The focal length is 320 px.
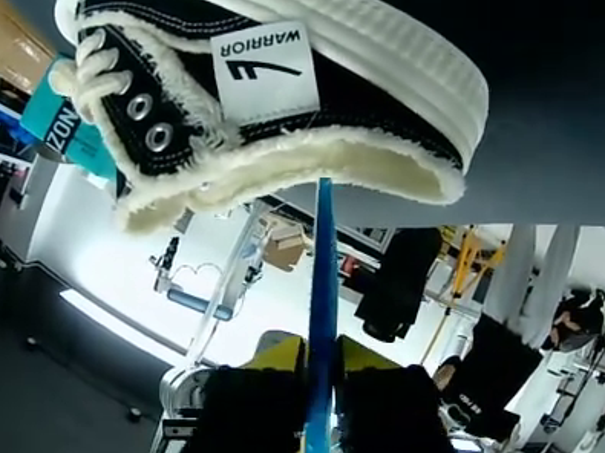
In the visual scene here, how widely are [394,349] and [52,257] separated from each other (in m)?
3.962

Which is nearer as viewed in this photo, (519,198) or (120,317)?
(519,198)

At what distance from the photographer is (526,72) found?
9.1cm

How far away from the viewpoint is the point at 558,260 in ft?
3.703

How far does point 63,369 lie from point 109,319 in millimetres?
847

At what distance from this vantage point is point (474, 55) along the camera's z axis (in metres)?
0.101

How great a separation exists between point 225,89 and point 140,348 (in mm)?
3724

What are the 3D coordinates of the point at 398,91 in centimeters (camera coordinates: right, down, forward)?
(3.3, -4.7, 10.1)

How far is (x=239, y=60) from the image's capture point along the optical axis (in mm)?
97

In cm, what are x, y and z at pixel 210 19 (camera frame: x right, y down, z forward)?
(-3.5, -7.6, 9.7)

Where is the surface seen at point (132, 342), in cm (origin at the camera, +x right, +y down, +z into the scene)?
(-189.6, 130.0, 307.1)

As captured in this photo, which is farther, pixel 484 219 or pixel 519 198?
pixel 484 219

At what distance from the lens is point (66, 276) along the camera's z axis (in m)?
2.967

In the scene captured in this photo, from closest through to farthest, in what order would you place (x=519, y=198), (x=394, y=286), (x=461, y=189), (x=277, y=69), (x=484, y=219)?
(x=277, y=69) < (x=461, y=189) < (x=519, y=198) < (x=484, y=219) < (x=394, y=286)

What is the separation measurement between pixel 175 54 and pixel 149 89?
17 millimetres

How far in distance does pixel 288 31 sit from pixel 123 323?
3847mm

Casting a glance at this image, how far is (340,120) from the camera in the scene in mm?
103

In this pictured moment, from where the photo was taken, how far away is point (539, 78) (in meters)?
0.089

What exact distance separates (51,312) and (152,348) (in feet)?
4.181

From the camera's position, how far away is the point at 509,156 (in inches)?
5.96

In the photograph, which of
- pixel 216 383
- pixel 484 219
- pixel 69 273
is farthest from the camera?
pixel 69 273

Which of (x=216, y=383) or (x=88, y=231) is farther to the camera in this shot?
(x=88, y=231)

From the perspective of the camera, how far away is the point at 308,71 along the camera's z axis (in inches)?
3.92
